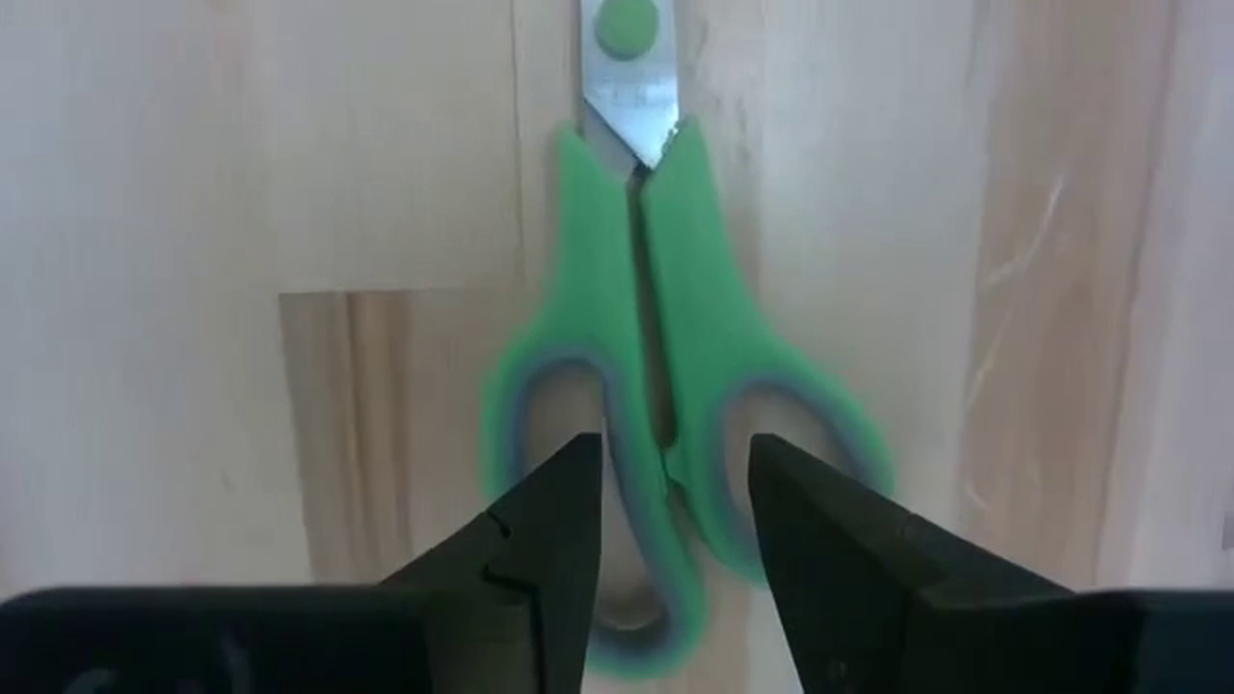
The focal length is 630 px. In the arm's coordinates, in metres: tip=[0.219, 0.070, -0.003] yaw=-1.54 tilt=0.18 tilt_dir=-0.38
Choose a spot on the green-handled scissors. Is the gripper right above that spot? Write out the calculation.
Green-handled scissors: at (706, 328)
Spot straight below the gripper: (670, 438)
Error right in the image ≈ 0.006 m
Error up in the image ≈ 0.022 m
Image right, in the arm's axes = (cos(yaw), sin(yaw)) = (cos(-1.54), sin(-1.54)) = (0.031, -1.000)
Image up, in the arm's axes = (-sin(yaw), cos(yaw)) = (1.000, 0.031)
Move = error right * image right + error up * image up = 0.006 * (0.031, -1.000) + 0.022 * (1.000, 0.031) = (0.022, -0.005) m
New position = tip + move = (0.219, 0.070) + (0.022, -0.005) = (0.241, 0.065) m
Length of the move = sqrt(0.022^2 + (-0.005)^2) = 0.023 m
Lined up (within 0.02 m)? 0.023 >= 0.02, so no
